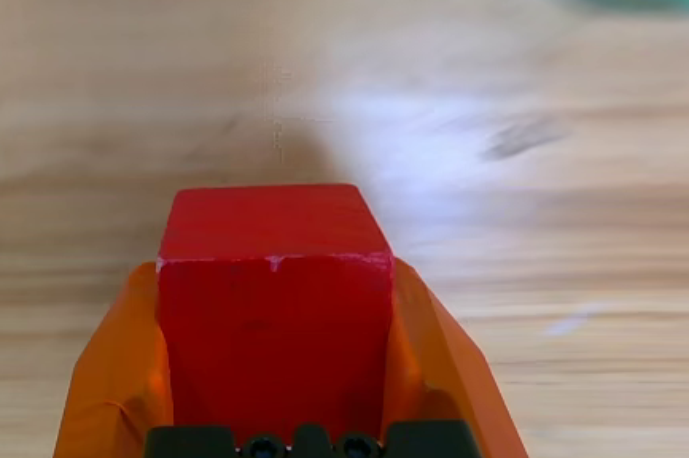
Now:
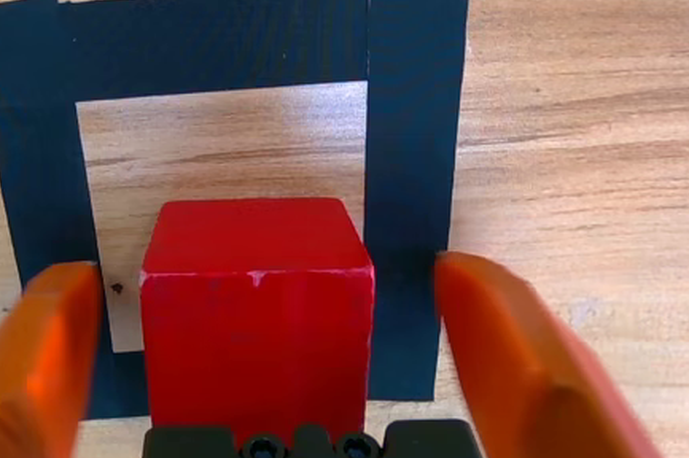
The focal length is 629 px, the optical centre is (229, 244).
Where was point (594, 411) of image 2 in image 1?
on the gripper
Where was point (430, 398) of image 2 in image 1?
out of view
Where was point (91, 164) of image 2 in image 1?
out of view
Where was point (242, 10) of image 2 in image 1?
out of view
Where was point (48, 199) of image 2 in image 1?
out of view
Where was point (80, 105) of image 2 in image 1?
out of view
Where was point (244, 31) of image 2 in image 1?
out of view
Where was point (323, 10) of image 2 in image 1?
out of view
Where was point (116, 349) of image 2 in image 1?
out of view
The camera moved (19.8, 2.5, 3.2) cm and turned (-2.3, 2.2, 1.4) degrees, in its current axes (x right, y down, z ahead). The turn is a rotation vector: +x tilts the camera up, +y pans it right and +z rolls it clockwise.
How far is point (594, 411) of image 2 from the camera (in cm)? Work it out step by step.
Same point in image 1: it moves with the camera, so can't triangulate
Depth by eye ≈ 9.1 cm
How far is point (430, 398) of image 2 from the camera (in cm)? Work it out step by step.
Same point in image 1: out of view, so can't triangulate
Depth by eye ≈ 16.3 cm
